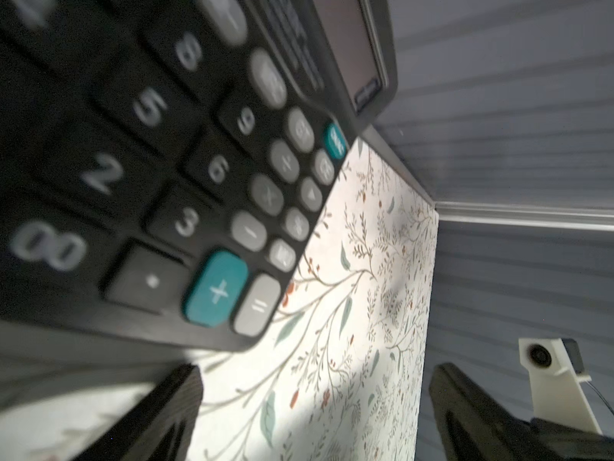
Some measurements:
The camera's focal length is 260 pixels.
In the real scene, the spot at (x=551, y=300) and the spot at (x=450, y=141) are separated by 51.2 cm, point to point.
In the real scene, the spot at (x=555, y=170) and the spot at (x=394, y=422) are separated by 40.7 cm, point to point.
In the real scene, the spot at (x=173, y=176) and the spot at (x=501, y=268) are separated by 74.2 cm, point to point.
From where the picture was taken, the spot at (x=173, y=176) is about 6.6 cm away.
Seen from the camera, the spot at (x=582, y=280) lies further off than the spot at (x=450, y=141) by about 23.7 cm.
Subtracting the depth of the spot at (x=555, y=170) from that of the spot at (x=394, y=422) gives 5.8 cm.
